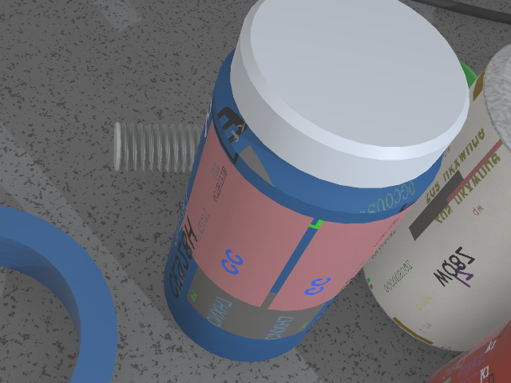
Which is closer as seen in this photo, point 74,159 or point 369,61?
point 369,61

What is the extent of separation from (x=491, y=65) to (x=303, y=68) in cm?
8.6

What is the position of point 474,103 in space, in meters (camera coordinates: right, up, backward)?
(0.068, 0.027, -0.200)

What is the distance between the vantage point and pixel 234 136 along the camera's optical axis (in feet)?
0.504

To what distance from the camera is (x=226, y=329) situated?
0.706 feet

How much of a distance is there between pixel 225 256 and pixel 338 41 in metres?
0.068

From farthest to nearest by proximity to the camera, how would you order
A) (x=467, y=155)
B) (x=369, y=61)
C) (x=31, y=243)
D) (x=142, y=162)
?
1. (x=142, y=162)
2. (x=31, y=243)
3. (x=467, y=155)
4. (x=369, y=61)

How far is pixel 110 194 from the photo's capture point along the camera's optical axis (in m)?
0.268

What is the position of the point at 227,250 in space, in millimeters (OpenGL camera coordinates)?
(-8, -17, -180)

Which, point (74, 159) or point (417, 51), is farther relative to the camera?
point (74, 159)

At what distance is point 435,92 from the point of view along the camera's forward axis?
0.151 m

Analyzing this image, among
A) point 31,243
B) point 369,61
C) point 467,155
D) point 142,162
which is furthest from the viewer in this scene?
point 142,162

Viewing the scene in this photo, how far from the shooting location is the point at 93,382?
20.1 centimetres

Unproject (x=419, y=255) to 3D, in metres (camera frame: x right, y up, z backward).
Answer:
(0.059, -0.023, -0.233)

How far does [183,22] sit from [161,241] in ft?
0.429

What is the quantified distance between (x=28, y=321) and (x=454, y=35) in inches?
11.39

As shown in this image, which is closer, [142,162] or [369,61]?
[369,61]

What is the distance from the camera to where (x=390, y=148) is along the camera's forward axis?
138 mm

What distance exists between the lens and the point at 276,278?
0.180 meters

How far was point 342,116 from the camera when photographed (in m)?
0.139

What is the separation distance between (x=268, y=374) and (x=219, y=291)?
5.9cm

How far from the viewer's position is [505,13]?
15.69 inches

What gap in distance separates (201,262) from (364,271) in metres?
0.098
